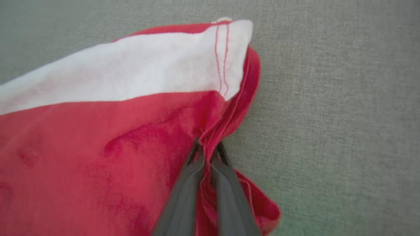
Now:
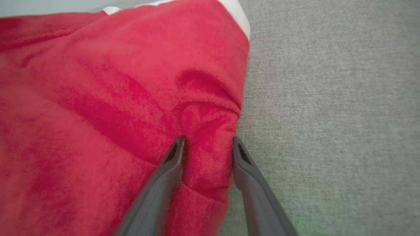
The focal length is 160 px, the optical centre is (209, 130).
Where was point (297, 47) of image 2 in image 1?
[301, 142]
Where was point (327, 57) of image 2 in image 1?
[334, 169]
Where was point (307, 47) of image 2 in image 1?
[313, 146]
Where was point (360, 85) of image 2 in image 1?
[359, 218]
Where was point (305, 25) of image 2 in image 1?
[320, 110]
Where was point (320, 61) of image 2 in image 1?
[323, 172]
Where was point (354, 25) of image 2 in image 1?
[379, 129]
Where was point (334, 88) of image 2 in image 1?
[329, 213]
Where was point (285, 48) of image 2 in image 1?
[286, 140]
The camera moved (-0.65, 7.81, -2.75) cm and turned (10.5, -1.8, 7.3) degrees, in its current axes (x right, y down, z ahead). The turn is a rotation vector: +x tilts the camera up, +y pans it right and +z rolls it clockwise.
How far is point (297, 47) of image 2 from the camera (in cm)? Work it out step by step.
Match in image 1: (301, 142)
Lens distortion: small
Corrected for the turn = (301, 142) rotated by (-10.5, 1.8, -7.3) degrees = (313, 160)
Parallax in y = 160 - 47 = 113 px
Pixels from centre = 160 - 130 = 30 px
Depth = (focal length × move down - pixels from centre × move ahead) / parallax = (160 × 7.81 - 30 × (-2.75)) / 113 = (1249.6 - (-82.5)) / 113 = 1332.1 / 113 = 11.8 cm
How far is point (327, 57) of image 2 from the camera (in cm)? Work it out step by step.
Match in image 1: (334, 169)
Lens distortion: small
Corrected for the turn = (334, 169) rotated by (-10.5, 1.8, -7.3) degrees = (356, 185)
Parallax in y = 185 - 57 = 128 px
Pixels from centre = 185 - 130 = 55 px
Depth = (focal length × move down - pixels from centre × move ahead) / parallax = (160 × 7.81 - 55 × (-2.75)) / 128 = (1249.6 - (-151.25)) / 128 = 1400.85 / 128 = 10.9 cm
